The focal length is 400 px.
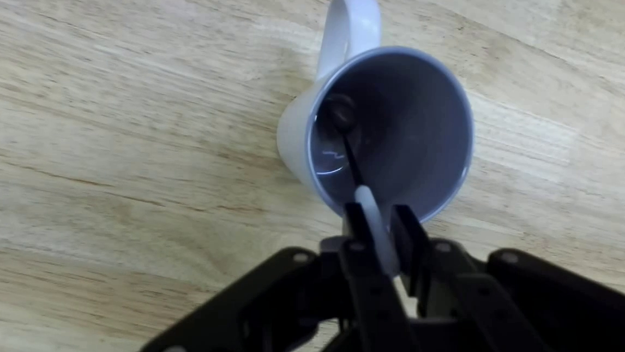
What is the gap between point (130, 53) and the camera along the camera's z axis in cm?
26.9

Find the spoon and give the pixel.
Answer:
[376, 227]

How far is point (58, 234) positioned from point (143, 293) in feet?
0.232

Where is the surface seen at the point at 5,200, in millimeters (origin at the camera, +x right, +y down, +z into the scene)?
(-202, 16, 260)

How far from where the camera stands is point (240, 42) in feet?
0.936

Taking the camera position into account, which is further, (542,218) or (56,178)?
(542,218)

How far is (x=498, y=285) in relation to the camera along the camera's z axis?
10.0 centimetres

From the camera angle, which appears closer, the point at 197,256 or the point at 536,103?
the point at 197,256

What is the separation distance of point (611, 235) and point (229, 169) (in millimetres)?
369

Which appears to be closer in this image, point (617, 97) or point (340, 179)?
point (340, 179)

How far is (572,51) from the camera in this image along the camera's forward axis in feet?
1.165

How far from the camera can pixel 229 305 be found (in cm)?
9.7

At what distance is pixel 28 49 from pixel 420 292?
0.903 feet

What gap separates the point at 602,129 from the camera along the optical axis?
37.3 centimetres

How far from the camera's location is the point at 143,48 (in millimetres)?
270

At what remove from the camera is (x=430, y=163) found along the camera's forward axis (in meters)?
0.219

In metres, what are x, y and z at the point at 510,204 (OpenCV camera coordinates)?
(0.176, 0.026, 0.359)

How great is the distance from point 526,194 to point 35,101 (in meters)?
0.390

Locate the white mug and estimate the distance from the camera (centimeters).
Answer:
[419, 140], 23.2 centimeters
